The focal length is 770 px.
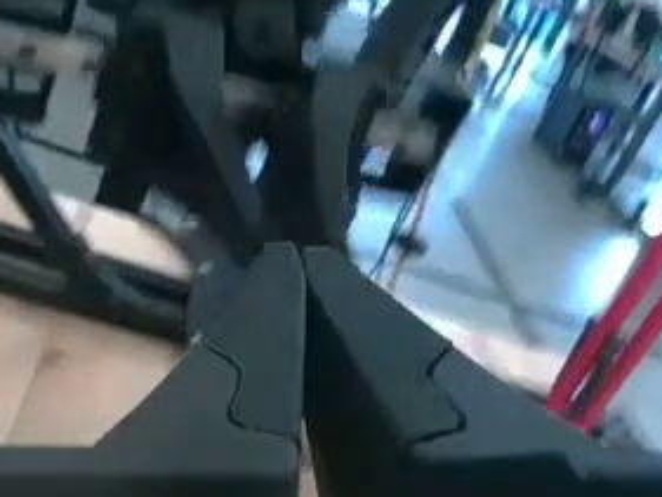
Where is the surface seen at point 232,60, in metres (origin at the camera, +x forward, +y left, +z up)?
(0.256, 0.034, 0.064)

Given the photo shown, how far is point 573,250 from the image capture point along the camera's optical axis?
401.8 centimetres

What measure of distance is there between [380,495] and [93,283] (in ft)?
1.79

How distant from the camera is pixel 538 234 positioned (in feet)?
13.21

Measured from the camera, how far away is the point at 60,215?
1.836ft

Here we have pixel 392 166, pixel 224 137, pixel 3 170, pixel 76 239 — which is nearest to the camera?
pixel 224 137

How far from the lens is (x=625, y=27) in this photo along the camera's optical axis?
4.88 m

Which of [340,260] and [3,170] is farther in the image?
[3,170]

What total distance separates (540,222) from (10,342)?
3.90 meters

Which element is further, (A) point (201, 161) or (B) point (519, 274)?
(B) point (519, 274)

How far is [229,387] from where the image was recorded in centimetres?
6.7

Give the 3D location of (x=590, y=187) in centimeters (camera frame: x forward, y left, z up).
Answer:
(507.6, -162.9, 39.9)

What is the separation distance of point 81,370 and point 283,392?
1.684 ft

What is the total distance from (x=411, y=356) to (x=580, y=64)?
5353mm

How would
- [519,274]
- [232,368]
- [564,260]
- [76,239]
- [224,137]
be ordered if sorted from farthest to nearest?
[564,260], [519,274], [76,239], [224,137], [232,368]

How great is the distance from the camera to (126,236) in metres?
0.71

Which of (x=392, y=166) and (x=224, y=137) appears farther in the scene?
(x=392, y=166)

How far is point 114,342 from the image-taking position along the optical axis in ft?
1.91

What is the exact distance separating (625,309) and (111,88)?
0.41 meters

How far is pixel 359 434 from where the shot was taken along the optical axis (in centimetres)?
7.6

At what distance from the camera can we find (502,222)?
3.96 m

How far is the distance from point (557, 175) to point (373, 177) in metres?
5.12

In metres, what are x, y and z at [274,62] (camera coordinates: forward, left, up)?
(0.261, 0.020, 0.065)
